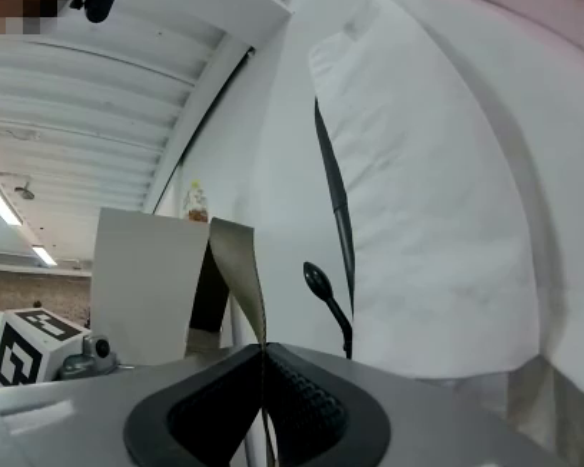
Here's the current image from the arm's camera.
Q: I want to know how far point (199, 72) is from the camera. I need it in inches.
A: approximately 43.3in
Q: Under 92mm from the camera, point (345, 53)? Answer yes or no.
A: no
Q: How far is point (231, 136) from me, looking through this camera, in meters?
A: approximately 0.897m
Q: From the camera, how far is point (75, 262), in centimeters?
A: approximately 294.9cm
